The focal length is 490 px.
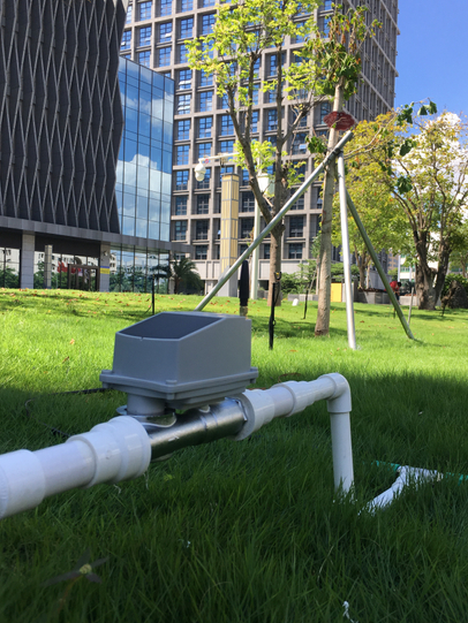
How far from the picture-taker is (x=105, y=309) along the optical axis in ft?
37.8

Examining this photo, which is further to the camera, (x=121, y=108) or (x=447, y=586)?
(x=121, y=108)

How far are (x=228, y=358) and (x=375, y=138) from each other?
355 inches

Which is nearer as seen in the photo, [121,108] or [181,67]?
[121,108]

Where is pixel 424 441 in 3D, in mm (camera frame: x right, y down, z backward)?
(1064, 726, -2713)

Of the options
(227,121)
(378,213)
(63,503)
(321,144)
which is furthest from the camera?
(227,121)

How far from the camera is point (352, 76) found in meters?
8.11

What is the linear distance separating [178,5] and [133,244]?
4078cm

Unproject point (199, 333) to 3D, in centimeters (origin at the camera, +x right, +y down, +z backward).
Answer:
(-7, 5, -104)

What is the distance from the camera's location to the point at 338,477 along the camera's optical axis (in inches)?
69.1

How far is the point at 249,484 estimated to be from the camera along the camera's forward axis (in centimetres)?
180

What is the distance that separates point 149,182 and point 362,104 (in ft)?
118

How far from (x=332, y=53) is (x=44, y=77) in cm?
3975

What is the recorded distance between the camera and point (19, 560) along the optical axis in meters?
1.31

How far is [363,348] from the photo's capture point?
295 inches

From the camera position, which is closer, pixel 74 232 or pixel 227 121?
pixel 74 232

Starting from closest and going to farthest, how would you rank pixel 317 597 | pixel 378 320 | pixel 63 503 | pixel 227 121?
pixel 317 597
pixel 63 503
pixel 378 320
pixel 227 121

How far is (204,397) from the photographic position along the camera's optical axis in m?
1.10

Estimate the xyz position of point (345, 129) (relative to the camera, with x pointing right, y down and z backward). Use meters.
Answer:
(1.67, -2.73, -7.35)

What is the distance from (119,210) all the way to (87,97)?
32.9 feet

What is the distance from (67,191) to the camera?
43.0m

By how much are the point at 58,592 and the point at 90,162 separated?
47.0 meters

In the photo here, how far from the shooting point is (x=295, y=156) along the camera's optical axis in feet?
204
